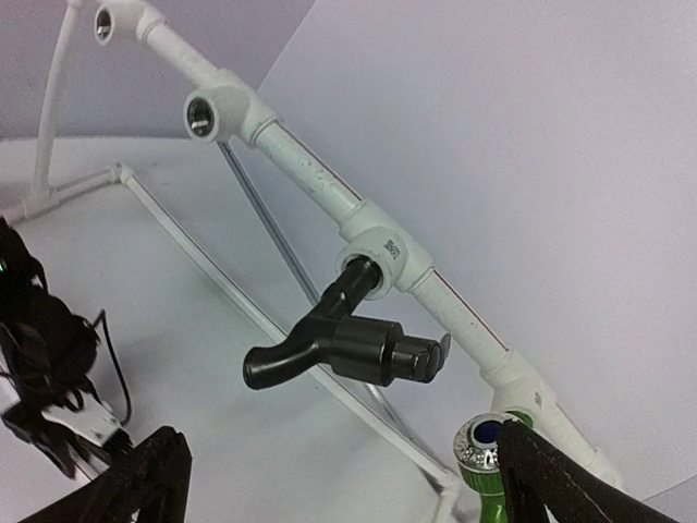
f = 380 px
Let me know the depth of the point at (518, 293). about 53.7 cm
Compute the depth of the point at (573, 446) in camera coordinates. about 23.8 cm
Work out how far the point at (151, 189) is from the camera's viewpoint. about 66.9 cm
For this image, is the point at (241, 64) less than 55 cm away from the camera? nope
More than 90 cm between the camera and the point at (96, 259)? nope
